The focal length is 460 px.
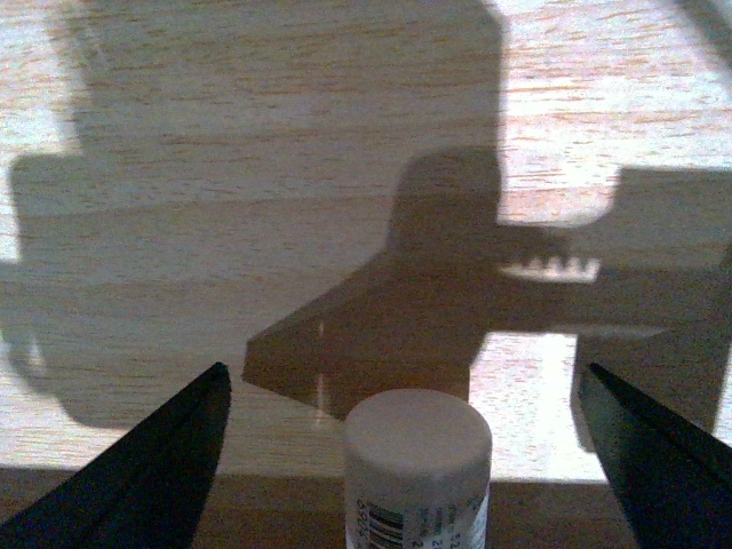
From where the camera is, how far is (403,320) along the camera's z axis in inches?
4.14

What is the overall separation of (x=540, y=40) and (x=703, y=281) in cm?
6.2

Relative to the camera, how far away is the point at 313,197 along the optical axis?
0.099 meters

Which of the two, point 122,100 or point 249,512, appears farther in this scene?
point 249,512

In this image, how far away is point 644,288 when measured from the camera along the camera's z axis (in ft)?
0.325

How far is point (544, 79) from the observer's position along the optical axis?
0.293 feet

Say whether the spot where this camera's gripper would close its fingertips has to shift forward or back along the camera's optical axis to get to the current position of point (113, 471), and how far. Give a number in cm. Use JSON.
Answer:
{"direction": "back", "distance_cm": 3.3}

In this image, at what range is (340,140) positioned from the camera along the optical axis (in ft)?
0.312

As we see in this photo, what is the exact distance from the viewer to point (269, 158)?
0.097 meters

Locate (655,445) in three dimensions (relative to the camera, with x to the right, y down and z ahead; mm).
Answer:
(50, 29, 78)

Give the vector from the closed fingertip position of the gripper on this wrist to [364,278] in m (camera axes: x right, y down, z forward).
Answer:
(-0.008, -0.023, 0.003)

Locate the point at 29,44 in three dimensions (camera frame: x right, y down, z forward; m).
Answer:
(-0.070, -0.049, 0.094)

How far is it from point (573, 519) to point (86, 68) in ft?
0.514

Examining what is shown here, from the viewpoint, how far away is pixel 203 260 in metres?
0.105

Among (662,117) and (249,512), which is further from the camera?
(249,512)

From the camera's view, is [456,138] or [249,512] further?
[249,512]

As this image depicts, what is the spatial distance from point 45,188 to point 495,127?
0.330 feet

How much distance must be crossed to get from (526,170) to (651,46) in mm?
32

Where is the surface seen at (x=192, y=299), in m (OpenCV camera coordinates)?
(-0.041, 0.005, 0.108)

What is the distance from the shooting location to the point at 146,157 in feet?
0.326

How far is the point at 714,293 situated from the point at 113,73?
137 mm

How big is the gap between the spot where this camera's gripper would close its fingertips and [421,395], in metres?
0.007

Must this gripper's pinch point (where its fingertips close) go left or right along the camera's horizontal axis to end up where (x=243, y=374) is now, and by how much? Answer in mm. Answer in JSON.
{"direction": "left", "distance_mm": 38}

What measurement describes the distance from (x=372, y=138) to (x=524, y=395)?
6.9cm

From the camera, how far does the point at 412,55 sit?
0.295ft
